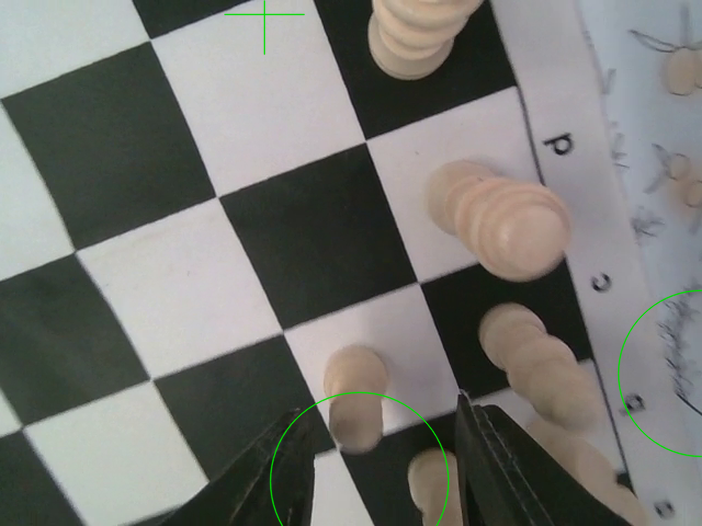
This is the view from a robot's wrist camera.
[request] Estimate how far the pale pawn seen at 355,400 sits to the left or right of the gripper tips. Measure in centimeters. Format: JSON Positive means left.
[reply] {"left_cm": 0.9}
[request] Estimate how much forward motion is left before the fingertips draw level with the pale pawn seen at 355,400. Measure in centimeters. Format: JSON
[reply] {"result_cm": 1.0}
